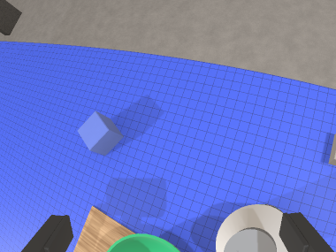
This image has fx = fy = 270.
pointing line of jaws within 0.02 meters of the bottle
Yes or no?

No

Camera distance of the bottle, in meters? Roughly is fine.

0.14

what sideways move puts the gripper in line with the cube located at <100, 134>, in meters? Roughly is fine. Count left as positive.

+0.09

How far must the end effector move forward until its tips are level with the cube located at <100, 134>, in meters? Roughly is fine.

0.21

